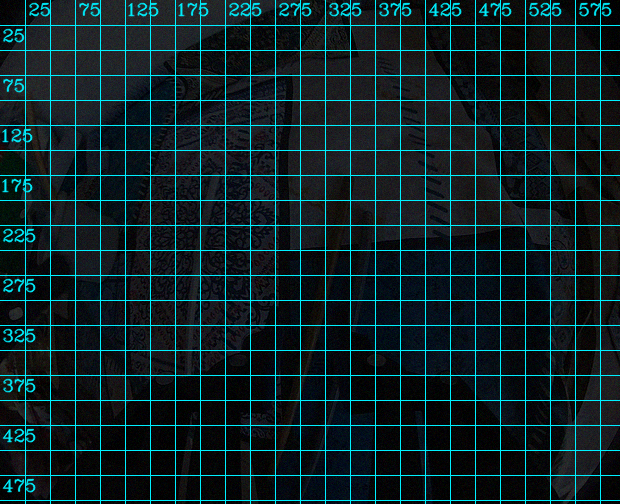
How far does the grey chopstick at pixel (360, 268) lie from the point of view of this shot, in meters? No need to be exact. Approx. 0.14 meters
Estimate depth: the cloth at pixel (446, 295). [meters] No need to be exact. Approx. 0.12 meters
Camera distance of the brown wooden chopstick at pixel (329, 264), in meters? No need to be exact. Approx. 0.14 meters
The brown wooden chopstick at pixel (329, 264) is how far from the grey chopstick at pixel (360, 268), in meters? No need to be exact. Approx. 0.02 meters
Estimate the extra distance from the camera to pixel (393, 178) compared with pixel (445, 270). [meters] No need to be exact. Approx. 0.02 meters
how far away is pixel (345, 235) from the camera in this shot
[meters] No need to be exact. Approx. 0.15 meters
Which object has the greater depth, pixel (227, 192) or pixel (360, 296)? Pixel (227, 192)
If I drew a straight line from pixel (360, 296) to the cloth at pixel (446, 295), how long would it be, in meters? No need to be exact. Approx. 0.05 meters
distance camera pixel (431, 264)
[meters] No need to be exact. Approx. 0.13 meters
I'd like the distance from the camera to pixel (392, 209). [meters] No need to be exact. Approx. 0.14 meters
